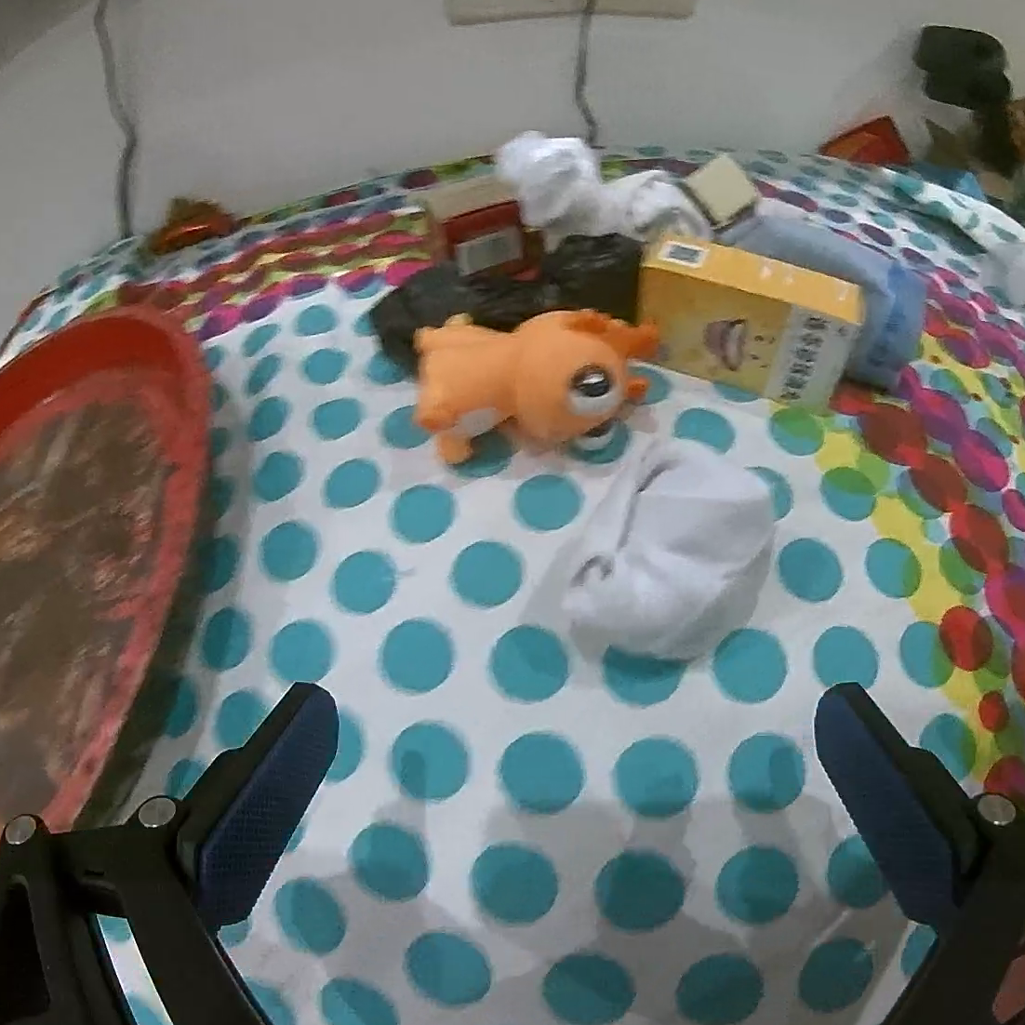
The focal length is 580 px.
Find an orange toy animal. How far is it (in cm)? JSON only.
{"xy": [556, 376], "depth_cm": 17.7}
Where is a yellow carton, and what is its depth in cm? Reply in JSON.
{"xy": [747, 321], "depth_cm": 20.3}
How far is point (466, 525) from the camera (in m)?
0.199
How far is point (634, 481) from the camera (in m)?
0.153
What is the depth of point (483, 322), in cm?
20.5
